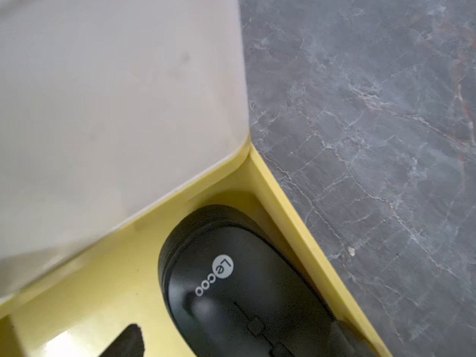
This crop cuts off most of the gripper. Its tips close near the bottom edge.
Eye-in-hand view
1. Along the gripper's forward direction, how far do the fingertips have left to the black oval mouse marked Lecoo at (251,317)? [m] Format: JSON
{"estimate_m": 0.014}
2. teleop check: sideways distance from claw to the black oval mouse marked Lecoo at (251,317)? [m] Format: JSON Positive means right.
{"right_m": 0.009}
